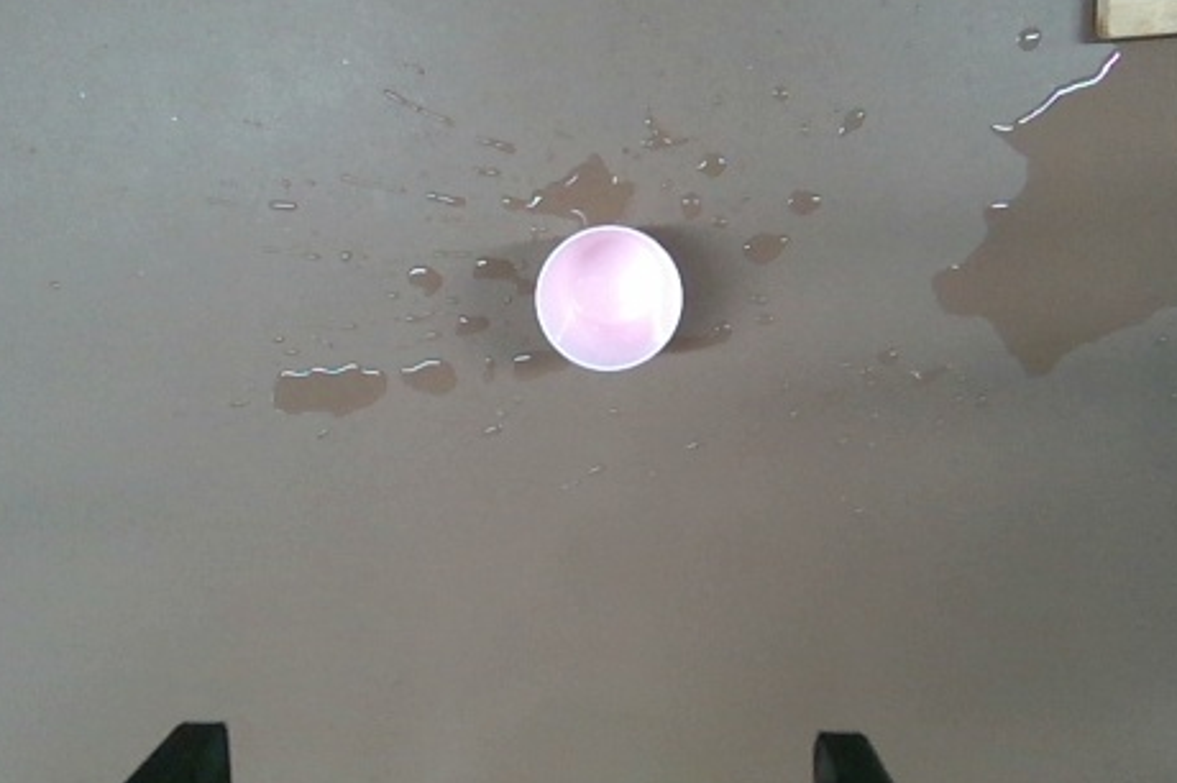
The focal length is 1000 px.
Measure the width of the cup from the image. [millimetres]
around 80 mm
